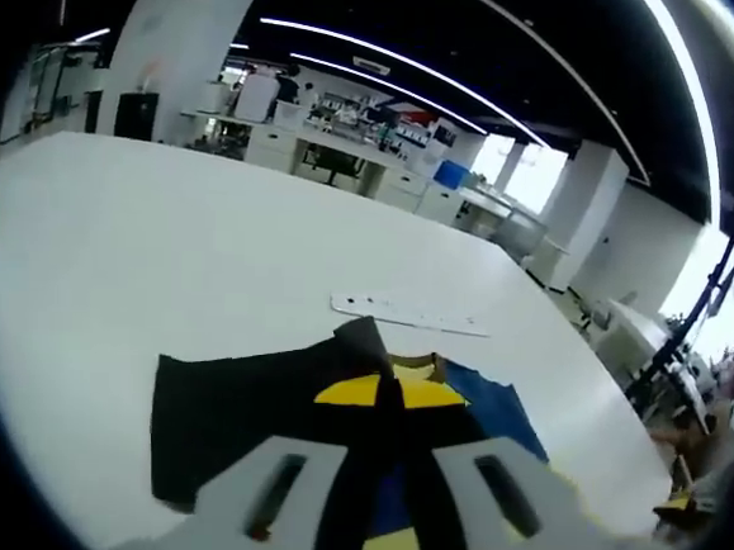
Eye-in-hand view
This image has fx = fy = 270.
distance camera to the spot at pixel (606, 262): 3.29 meters
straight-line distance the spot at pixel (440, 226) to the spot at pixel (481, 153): 6.32 meters
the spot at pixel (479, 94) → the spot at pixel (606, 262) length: 4.00 meters
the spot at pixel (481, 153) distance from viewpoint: 5.92 meters
